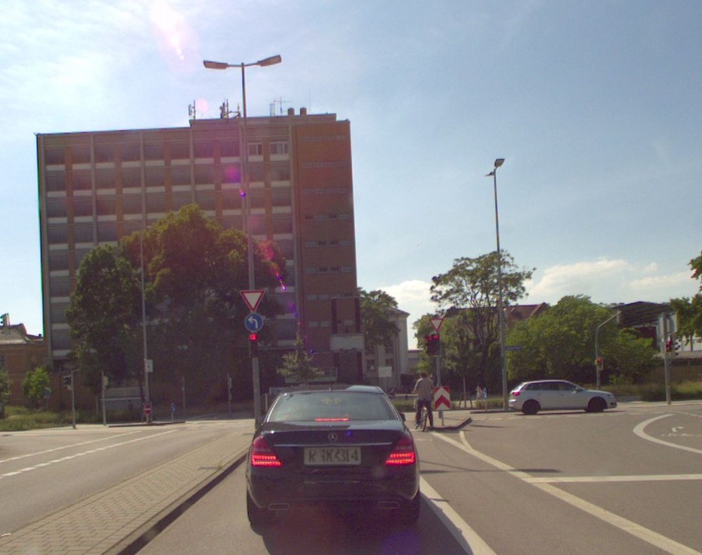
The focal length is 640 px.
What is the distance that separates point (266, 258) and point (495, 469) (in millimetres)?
58166

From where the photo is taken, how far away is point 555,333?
49.6 metres

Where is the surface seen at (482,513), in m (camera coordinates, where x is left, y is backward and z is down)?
(-1.51, -7.12, 2.69)

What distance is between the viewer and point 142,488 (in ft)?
27.6

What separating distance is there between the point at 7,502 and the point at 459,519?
6369 mm

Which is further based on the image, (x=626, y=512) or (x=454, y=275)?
(x=454, y=275)

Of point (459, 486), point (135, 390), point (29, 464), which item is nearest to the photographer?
point (459, 486)

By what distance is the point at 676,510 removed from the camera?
7.16 m

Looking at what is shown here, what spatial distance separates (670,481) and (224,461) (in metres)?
7.43

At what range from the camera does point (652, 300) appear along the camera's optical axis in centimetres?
7967

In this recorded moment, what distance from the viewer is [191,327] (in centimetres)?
5806

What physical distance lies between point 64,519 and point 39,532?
0.54m

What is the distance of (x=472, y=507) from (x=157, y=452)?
32.1 feet

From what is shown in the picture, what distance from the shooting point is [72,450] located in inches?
683

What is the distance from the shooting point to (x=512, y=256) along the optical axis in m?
78.2

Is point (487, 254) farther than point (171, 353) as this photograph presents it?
Yes

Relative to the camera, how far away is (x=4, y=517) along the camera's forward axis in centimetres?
733

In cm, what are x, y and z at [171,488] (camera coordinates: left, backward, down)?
(250, -833, 285)

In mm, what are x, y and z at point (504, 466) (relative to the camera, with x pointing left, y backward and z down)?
(-2721, -11175, 3343)

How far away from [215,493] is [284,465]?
3185 millimetres

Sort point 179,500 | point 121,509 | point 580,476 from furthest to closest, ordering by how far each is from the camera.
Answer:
1. point 580,476
2. point 179,500
3. point 121,509

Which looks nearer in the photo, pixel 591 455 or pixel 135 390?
pixel 591 455

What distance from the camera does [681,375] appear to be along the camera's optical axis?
63.2 meters
